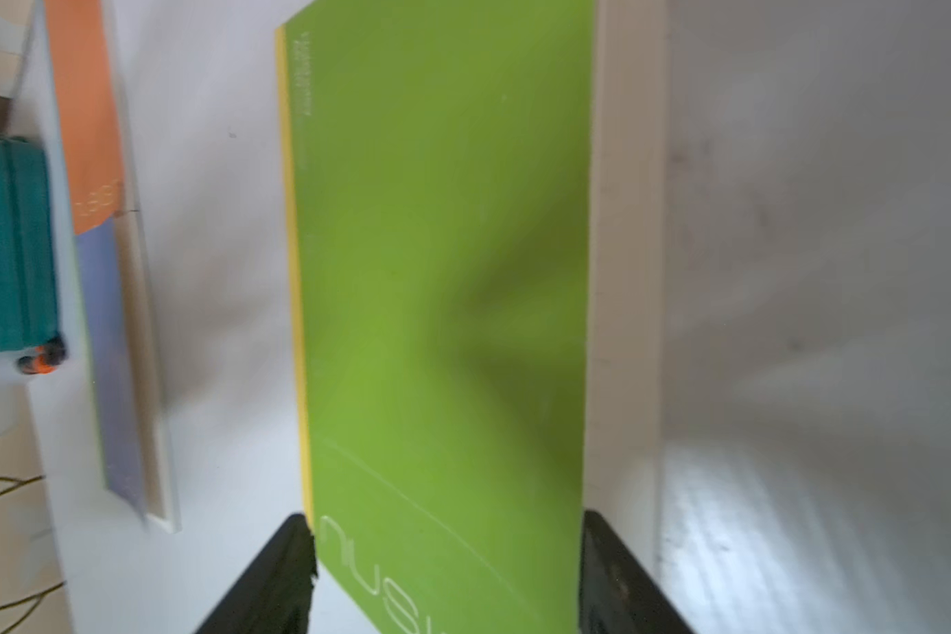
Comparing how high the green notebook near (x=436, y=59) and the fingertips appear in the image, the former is higher.
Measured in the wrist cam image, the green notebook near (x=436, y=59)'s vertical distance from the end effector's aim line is 8.2 cm up.
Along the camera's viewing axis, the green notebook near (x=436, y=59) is 13.6 cm out.
